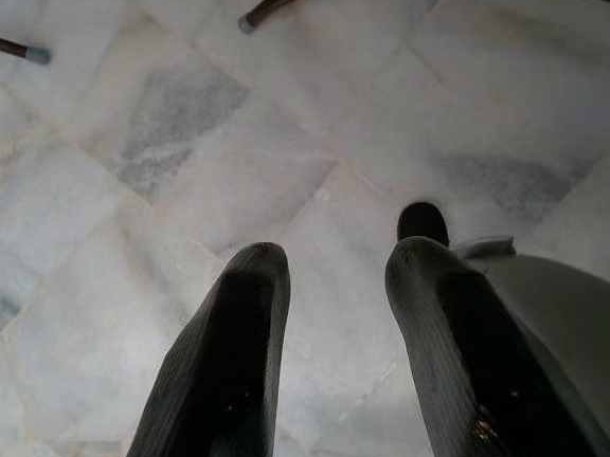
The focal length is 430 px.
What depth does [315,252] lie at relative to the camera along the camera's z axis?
2.170 feet

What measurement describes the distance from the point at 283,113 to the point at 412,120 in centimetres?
19.5

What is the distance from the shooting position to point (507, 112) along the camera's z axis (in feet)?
1.999

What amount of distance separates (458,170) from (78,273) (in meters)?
0.641

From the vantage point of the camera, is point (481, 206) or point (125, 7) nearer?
point (481, 206)

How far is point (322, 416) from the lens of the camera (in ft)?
2.187

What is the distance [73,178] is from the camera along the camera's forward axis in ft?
2.426

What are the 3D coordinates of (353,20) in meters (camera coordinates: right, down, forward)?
(0.072, -0.311, 0.640)

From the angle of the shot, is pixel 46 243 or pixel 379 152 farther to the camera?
pixel 46 243

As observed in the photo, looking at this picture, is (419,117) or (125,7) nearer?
(419,117)

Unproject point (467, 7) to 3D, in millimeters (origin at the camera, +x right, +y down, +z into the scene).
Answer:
(234, -318, 613)

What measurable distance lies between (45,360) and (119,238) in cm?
26.1

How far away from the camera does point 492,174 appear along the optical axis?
61.5cm

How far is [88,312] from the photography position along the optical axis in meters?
0.741

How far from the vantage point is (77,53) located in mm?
735

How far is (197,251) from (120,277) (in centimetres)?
14.7

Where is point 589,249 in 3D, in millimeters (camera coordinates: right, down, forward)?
(397, 29, 597)

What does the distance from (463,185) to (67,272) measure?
66.5 centimetres

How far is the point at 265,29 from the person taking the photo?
0.665m

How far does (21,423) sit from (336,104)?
0.777 m

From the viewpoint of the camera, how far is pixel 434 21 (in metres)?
0.621
